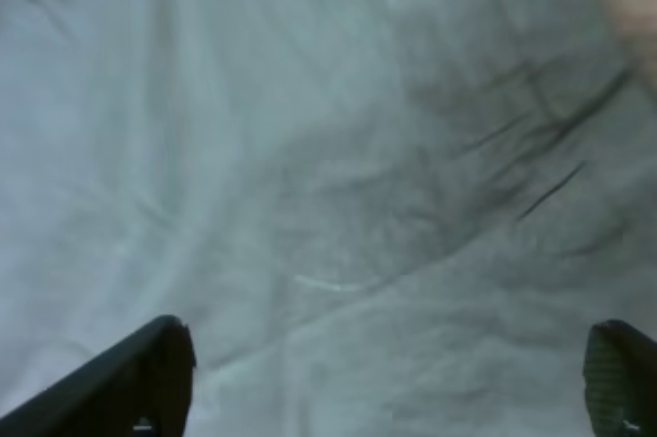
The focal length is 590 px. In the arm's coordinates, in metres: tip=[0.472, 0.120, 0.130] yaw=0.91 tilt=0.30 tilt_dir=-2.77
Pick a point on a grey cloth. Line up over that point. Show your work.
Grey cloth: at (234, 94)
Spot straight below the gripper: (479, 135)
Error right in the image ≈ -0.102 m
Error up in the image ≈ 0.009 m
Image right, in the arm's axes = (cos(yaw), sin(yaw)) = (cos(0.91), sin(0.91)) = (0.614, 0.790)
Image up, in the arm's axes = (-sin(yaw), cos(yaw)) = (-0.790, 0.614)
Move = error right × image right + error up × image up = -0.102 × (0.614, 0.790) + 0.009 × (-0.790, 0.614) = (-0.070, -0.075) m
New position = tip + move = (0.472, 0.120) + (-0.070, -0.075) = (0.402, 0.045) m
Length of the move = √((-0.070)² + (-0.075)²) = 0.103 m
Lined up to begin with (within 0.02 m)? 0.103 ≥ 0.02, so no
